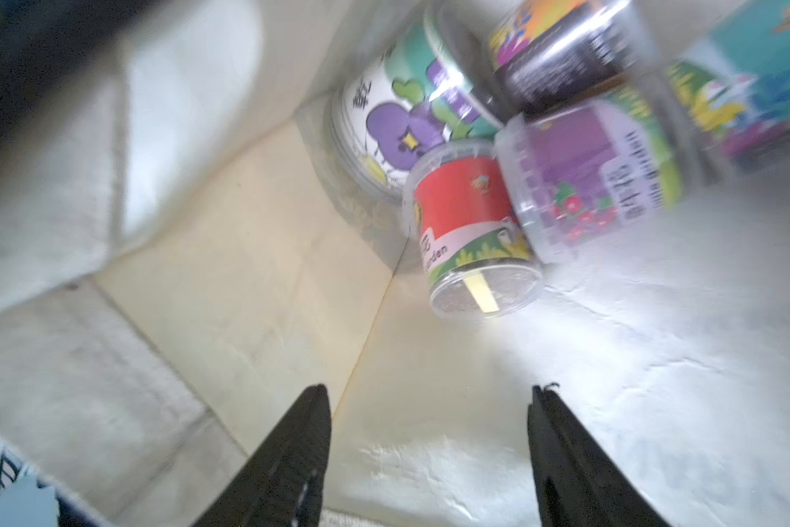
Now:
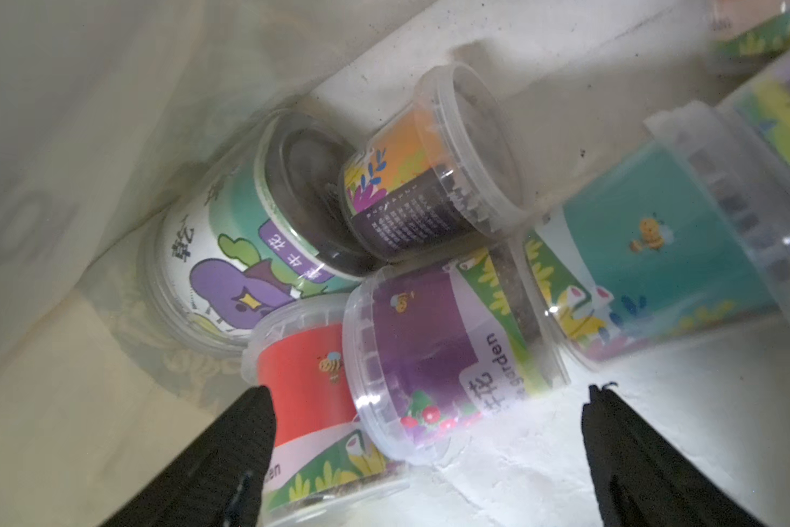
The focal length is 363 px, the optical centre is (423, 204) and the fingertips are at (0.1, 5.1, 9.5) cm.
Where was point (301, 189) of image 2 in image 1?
[456, 47]
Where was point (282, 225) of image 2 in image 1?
[447, 62]
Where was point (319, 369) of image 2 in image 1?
[472, 186]
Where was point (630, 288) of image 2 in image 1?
[774, 65]
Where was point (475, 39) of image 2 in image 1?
out of view
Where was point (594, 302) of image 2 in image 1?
[734, 88]
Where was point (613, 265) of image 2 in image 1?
[756, 51]
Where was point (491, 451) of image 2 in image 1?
[616, 276]
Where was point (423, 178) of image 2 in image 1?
[570, 17]
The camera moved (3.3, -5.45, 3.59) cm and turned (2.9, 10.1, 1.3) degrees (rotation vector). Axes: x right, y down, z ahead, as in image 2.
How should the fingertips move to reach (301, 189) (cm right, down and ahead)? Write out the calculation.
Same point in image 1: (456, 47)
Lens distortion: small, but non-square pixels can throw off triangulation
Estimated depth ≈ 14.6 cm
Right of the camera = (x - centre x) × depth / focal length = (301 - 423) × 14.6 / 363 = -4.9 cm
Down from the camera = (y - centre y) × depth / focal length = (189 - 204) × 14.6 / 363 = -0.6 cm
Offset = (right, down, depth) - fingertips = (-4.9, -0.6, 14.6) - (0.1, 5.1, 9.5) = (-5.0, -5.7, 5.1) cm
If I closed now, would that point be between the fingertips? no
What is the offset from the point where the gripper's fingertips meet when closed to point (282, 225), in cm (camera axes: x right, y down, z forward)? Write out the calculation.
Same point in image 1: (447, 62)
Lens distortion: small, but non-square pixels can throw off triangulation
Estimated depth ≈ 13.4 cm
Right of the camera = (x - centre x) × depth / focal length = (282 - 423) × 13.4 / 363 = -5.2 cm
Down from the camera = (y - centre y) × depth / focal length = (225 - 204) × 13.4 / 363 = 0.8 cm
Offset = (right, down, depth) - fingertips = (-5.2, 0.8, 13.4) - (0.1, 5.1, 9.5) = (-5.3, -4.3, 3.9) cm
If I closed now, would that point be between the fingertips? no
